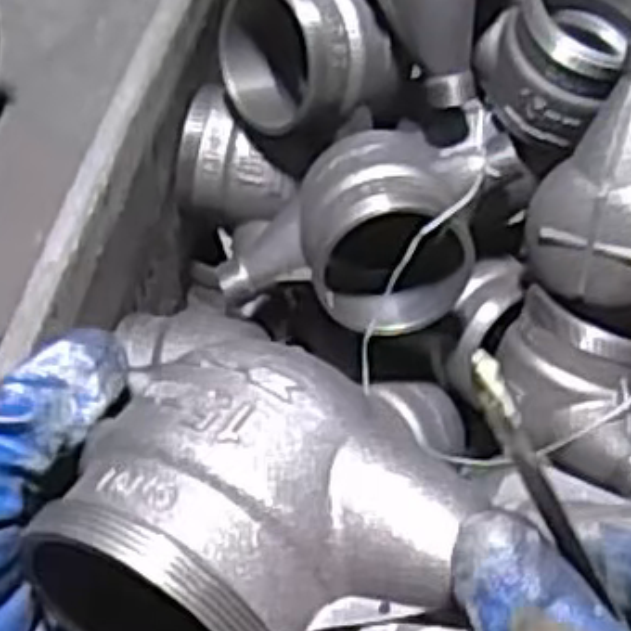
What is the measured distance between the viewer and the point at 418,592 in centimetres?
27.5

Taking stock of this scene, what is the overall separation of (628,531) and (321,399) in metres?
0.076

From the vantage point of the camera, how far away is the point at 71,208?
0.583 m

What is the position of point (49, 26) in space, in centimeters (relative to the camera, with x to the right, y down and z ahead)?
(-20.7, -22.3, 96.6)

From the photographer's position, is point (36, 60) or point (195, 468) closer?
point (195, 468)

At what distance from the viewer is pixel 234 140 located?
0.687 meters

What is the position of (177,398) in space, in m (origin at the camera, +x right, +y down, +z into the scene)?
(-0.033, 0.020, 0.293)

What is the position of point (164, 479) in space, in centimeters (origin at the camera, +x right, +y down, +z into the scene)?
(-3.5, 3.8, 27.9)

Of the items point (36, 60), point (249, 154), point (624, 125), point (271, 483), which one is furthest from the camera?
point (36, 60)

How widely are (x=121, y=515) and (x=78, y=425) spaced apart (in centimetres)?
5.9

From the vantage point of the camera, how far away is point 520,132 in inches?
25.87

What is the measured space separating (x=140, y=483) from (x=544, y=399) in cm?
37.1

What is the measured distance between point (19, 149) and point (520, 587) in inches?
28.57

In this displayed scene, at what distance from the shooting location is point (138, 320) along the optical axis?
26.46 inches

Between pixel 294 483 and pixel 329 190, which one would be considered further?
pixel 329 190

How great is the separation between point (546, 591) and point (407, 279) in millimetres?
377

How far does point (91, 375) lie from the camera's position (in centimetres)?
33.4

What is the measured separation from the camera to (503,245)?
2.238 ft

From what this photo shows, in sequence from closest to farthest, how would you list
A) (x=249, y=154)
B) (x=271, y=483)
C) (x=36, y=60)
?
(x=271, y=483) < (x=249, y=154) < (x=36, y=60)

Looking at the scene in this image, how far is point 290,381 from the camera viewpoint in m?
0.293

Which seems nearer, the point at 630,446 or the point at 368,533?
the point at 368,533

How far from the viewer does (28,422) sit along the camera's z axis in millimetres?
321
